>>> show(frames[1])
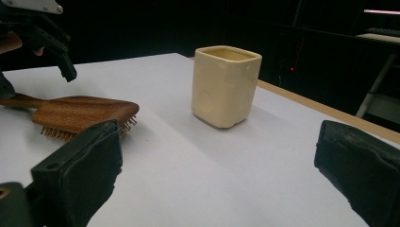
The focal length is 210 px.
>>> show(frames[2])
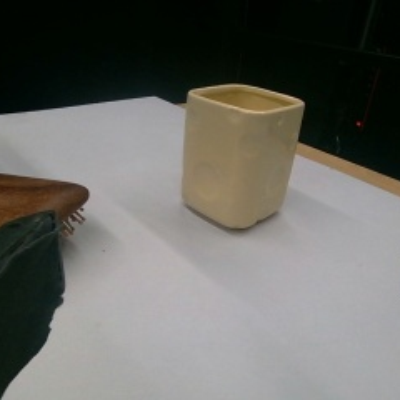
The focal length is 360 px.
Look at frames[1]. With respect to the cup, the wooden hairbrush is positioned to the left in the frame.
